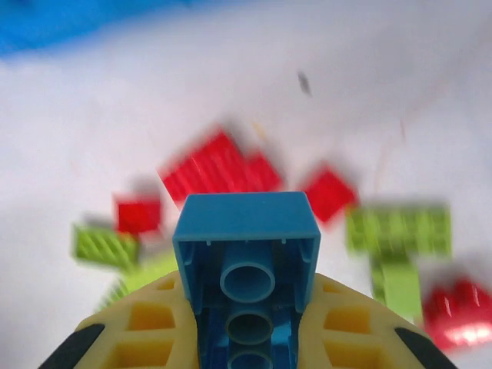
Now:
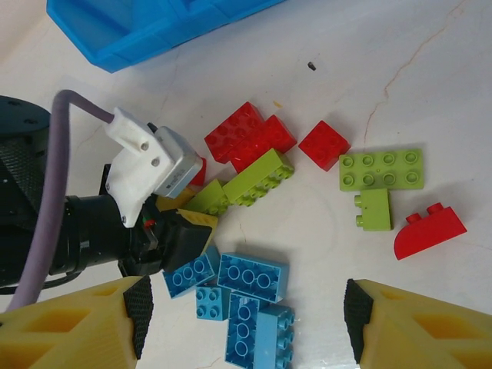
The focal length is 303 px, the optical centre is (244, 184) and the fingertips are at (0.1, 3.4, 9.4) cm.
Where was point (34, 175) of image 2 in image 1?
out of view
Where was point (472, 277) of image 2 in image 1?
out of view
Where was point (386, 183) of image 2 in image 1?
[407, 248]
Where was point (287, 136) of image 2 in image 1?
[277, 178]
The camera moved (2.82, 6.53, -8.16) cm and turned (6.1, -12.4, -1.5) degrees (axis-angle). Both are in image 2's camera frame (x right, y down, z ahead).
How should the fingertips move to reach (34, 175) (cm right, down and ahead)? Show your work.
Same point in image 1: out of view, so can't triangulate
Estimated depth ≈ 17.4 cm
Right of the camera = (x - centre x) · depth / focal length = (34 - 244) · 17.4 / 303 = -12.1 cm
Down from the camera = (y - centre y) · depth / focal length = (175 - 184) · 17.4 / 303 = -0.5 cm
Offset = (right, down, depth) - fingertips = (-12.1, -0.5, 17.4) - (0.1, 3.4, 9.4) = (-12.2, -3.9, 8.0) cm
Between the fingers? no
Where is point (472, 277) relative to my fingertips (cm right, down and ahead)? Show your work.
Same point in image 1: out of view, so can't triangulate
Estimated depth ≈ 21.7 cm
Right of the camera ≈ 16.5 cm
Down from the camera ≈ 6.7 cm
Offset = (right, down, depth) - fingertips = (16.5, 6.7, 21.7) - (0.1, 3.4, 9.4) = (16.4, 3.3, 12.3) cm
Between the fingers? no
